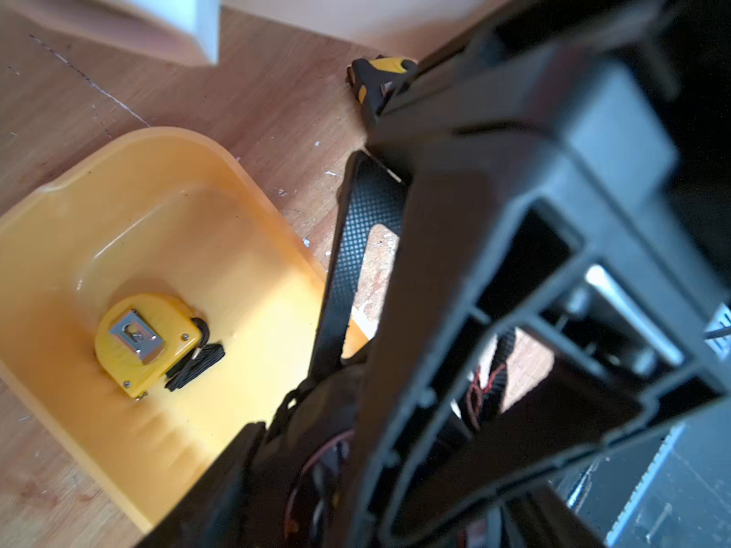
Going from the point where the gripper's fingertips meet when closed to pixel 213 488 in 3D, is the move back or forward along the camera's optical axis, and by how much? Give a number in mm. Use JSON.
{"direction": "back", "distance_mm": 33}

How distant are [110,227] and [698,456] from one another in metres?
0.586

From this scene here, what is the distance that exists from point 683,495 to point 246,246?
490 millimetres

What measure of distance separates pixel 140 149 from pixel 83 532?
259 mm

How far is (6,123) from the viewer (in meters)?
0.225

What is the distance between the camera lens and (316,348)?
94mm

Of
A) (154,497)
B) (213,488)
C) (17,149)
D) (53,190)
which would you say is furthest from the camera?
(17,149)

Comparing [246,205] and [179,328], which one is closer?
[179,328]

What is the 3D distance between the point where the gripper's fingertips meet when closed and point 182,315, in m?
0.182

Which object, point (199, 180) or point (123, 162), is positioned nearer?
point (123, 162)

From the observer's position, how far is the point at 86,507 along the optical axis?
0.747ft

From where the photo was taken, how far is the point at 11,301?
18.5 centimetres

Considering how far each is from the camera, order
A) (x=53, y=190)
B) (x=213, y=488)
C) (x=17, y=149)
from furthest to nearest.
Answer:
(x=17, y=149)
(x=53, y=190)
(x=213, y=488)

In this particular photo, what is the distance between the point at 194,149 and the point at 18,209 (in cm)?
9.5

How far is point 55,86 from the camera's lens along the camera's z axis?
23.1 cm

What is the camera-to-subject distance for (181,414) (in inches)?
9.43

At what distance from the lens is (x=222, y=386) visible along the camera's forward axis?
24.5cm

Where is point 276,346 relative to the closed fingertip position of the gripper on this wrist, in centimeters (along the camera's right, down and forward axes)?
(-7.3, 0.7, 15.6)

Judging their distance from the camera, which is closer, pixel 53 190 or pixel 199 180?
pixel 53 190

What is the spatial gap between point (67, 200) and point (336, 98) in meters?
0.204

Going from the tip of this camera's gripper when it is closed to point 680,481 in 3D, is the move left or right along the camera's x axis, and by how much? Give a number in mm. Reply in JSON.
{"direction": "right", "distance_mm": 325}

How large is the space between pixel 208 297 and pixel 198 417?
0.284 ft

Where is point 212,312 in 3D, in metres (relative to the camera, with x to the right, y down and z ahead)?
(-0.121, 0.028, 0.245)

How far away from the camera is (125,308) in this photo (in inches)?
8.39

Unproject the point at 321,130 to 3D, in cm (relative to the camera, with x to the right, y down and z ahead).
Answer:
(-3.8, -11.8, 26.6)

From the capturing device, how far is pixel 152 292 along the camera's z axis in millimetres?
238

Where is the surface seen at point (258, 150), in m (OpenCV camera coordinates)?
(-0.090, -0.097, 0.256)
